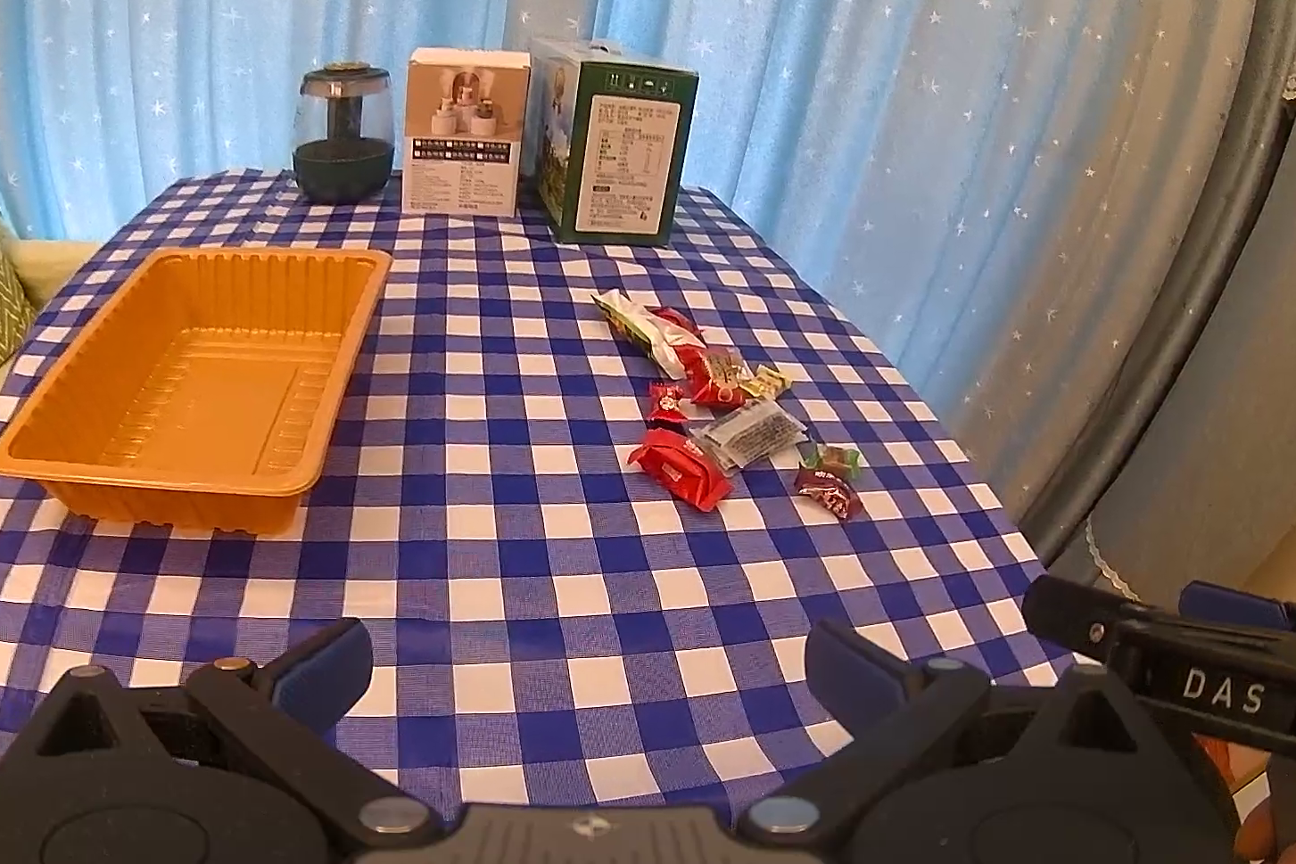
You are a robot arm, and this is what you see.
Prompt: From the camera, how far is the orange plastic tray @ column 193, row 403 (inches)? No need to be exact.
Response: 16 in

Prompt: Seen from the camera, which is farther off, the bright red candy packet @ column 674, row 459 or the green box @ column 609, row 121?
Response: The green box

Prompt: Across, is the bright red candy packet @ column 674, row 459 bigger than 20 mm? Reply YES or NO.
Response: YES

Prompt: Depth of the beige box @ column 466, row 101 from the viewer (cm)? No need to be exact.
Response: 64 cm

